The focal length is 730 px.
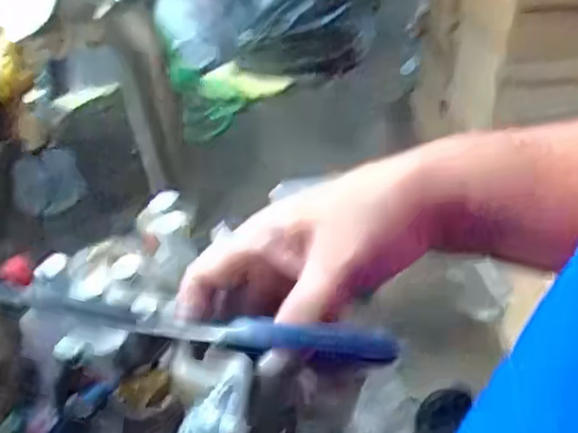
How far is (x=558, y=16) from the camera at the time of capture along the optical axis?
99.5cm

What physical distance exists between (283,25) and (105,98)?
0.436m

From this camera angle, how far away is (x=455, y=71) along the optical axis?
1305mm

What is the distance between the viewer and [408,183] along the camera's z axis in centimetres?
34.1

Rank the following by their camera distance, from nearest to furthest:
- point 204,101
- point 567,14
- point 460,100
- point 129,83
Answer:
point 567,14 → point 129,83 → point 460,100 → point 204,101

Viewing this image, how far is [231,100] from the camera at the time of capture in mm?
1551

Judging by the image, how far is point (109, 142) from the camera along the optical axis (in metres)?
1.637

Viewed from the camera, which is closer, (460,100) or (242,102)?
(460,100)

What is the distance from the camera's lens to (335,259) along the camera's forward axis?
0.318 metres

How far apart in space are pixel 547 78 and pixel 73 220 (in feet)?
2.597

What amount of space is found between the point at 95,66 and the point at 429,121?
67.5cm

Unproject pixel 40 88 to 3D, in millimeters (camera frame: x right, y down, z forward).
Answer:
(-528, -273, 1538)

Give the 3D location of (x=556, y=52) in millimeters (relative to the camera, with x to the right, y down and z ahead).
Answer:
(374, -230, 1047)

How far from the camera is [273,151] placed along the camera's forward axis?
4.787ft

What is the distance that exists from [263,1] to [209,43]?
151 millimetres

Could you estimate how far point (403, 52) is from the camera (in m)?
1.620

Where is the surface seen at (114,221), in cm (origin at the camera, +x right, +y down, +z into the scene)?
(-29.9, 0.8, 124.6)

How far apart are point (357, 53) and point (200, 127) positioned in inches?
15.52

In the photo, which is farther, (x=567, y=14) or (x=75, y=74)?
(x=75, y=74)

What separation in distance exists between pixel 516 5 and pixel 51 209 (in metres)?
0.820

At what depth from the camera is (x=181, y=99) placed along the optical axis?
1.430 metres

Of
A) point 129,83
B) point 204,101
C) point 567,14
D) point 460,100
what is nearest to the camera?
point 567,14

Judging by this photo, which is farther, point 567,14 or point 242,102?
point 242,102
